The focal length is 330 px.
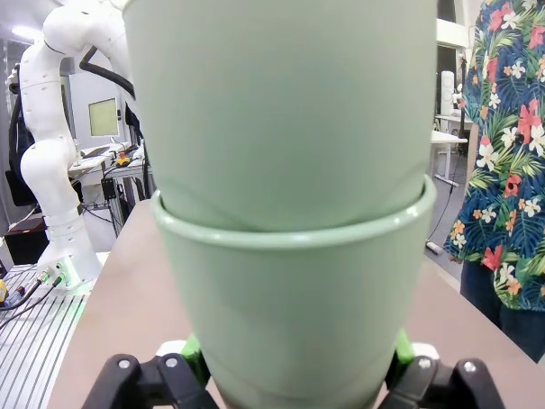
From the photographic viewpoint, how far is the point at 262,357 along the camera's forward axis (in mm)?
75

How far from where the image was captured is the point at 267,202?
6.0 centimetres

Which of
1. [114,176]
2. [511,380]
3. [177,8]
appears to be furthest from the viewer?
[114,176]

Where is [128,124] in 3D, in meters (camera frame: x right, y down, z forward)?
(-1.147, -0.642, 2.403)

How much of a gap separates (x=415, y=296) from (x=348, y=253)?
403 mm

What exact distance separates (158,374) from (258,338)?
0.044 meters

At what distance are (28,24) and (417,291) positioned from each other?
14.090 feet

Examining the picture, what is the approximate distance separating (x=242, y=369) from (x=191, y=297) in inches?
0.98

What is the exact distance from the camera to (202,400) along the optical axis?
0.078 m

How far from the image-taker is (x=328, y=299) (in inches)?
2.58

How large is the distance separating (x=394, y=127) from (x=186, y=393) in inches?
3.36

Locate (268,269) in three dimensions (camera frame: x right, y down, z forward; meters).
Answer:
(-0.001, 0.013, 0.063)

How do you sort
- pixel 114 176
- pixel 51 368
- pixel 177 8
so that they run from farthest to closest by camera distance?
pixel 114 176 > pixel 51 368 > pixel 177 8

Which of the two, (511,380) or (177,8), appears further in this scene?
(511,380)

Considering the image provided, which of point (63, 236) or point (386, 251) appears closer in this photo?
point (386, 251)

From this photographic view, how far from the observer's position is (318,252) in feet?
0.198

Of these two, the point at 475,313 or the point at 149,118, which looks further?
the point at 475,313

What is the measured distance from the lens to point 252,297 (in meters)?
0.067

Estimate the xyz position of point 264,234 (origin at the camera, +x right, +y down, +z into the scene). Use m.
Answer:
(-0.002, 0.006, 0.063)

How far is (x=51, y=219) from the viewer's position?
0.742 m

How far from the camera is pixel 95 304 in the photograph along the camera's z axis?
49.3cm

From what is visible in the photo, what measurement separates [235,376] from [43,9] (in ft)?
13.213

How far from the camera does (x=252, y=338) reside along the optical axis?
0.073 meters
